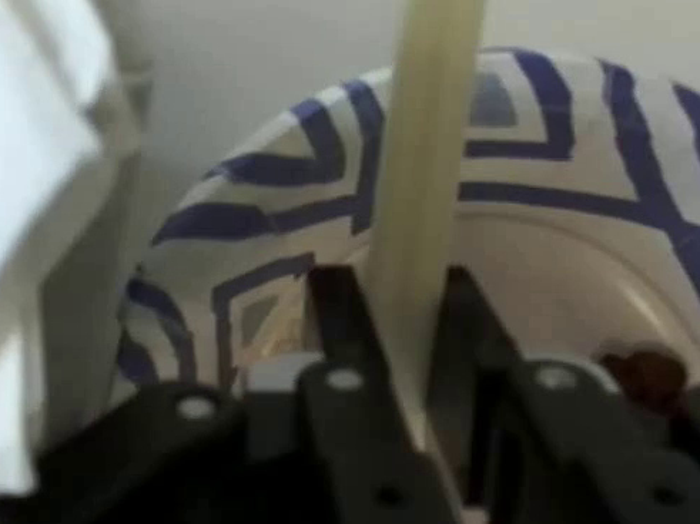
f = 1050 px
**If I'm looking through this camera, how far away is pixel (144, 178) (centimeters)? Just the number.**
20.5

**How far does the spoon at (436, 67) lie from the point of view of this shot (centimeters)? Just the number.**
14.6

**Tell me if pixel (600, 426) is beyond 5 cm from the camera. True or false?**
true

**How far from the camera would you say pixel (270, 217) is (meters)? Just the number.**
0.175

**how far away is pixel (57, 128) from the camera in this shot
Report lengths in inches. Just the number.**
3.7

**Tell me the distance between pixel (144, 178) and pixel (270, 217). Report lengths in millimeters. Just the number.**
42

